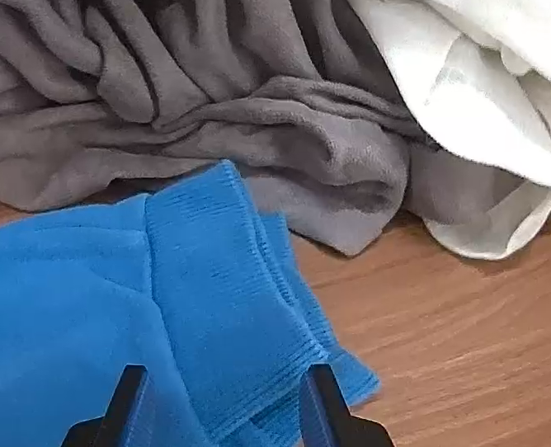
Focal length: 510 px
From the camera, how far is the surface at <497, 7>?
The camera is separated from the surface at <497, 7> by 5.4in.
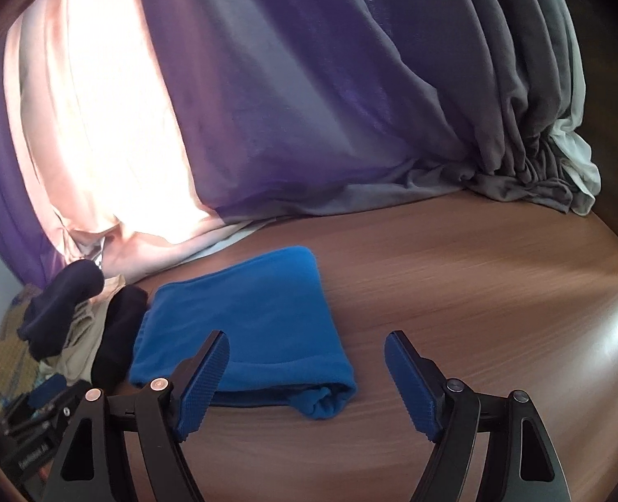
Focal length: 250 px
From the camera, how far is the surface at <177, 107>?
The camera is separated from the surface at <177, 107> by 13.6in.
